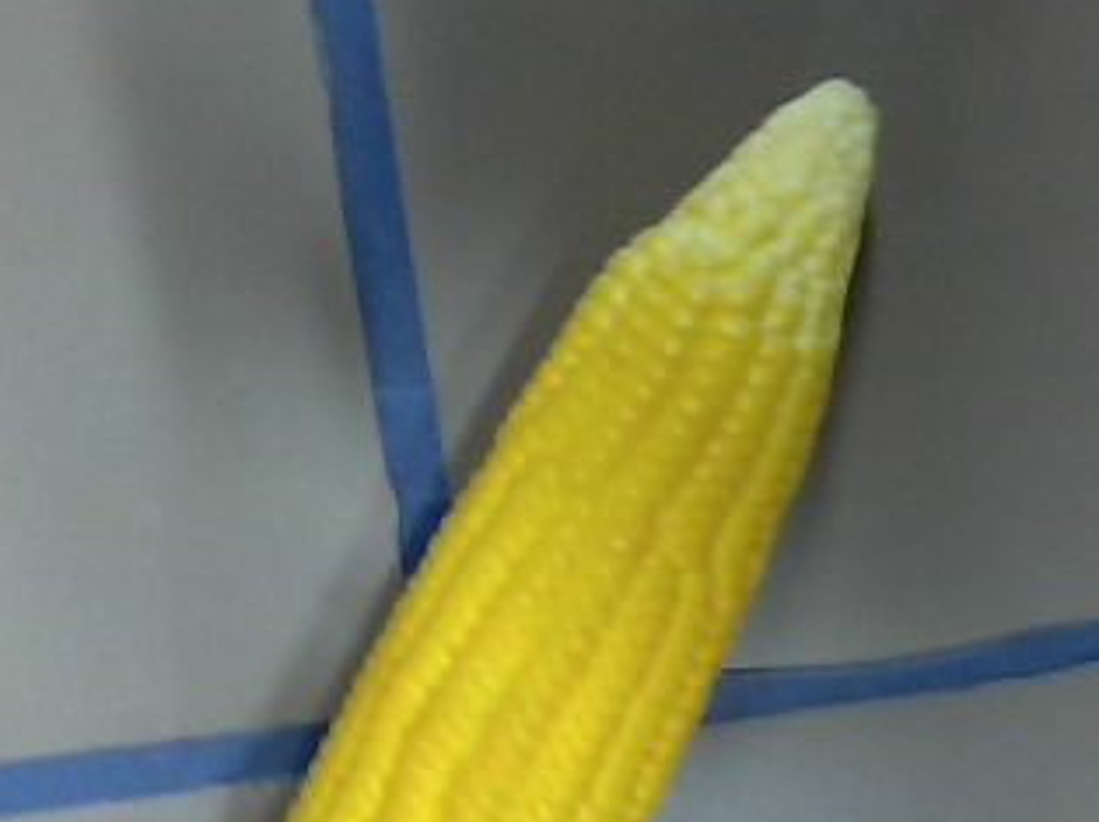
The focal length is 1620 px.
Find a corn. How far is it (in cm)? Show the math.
Position in the image: (544, 701)
Opposite edges: (418, 574), (703, 716)
Span in the image = sqrt((703 - 418)^2 + (716 - 574)^2) = 318 px
Physical span ≈ 4.9 cm
Depth = focal length * physical span / span in the image = 1620 * 4.9 / 318 = 25.0 cm
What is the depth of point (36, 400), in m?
0.270
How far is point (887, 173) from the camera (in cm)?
26.8
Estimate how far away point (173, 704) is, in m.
0.281
